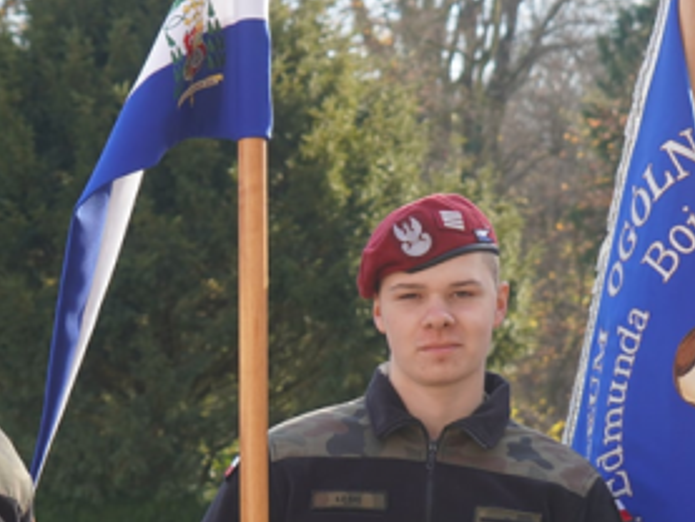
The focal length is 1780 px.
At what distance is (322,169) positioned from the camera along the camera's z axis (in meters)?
13.6

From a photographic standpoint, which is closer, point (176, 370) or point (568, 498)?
point (568, 498)

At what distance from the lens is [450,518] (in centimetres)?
340

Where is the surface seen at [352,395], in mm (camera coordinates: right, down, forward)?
(34, 1009, 13426)

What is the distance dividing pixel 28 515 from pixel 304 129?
33.3 feet

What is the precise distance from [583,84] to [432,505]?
1187 inches

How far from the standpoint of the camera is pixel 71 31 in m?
13.6

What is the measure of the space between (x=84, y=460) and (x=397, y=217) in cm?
1052

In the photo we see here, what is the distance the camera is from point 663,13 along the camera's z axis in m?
4.30

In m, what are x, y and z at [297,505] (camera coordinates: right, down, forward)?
(-0.10, 0.47, 3.44)

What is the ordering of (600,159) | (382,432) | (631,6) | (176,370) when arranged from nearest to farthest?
(382,432)
(176,370)
(600,159)
(631,6)

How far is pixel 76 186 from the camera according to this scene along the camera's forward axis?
13.4 metres

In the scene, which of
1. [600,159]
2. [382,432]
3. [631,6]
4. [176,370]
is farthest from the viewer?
[631,6]

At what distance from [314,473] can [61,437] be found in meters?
10.7

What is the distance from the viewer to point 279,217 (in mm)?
13619

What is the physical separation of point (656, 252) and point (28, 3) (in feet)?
34.1

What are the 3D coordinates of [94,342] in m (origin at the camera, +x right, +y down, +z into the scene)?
(-1.95, 0.63, 13.63)

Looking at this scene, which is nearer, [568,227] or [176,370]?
[176,370]

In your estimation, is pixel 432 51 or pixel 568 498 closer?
pixel 568 498

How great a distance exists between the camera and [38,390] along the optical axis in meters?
13.2

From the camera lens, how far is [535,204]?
29.9m

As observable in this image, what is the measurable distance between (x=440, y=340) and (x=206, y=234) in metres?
10.1

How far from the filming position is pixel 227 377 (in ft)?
46.0
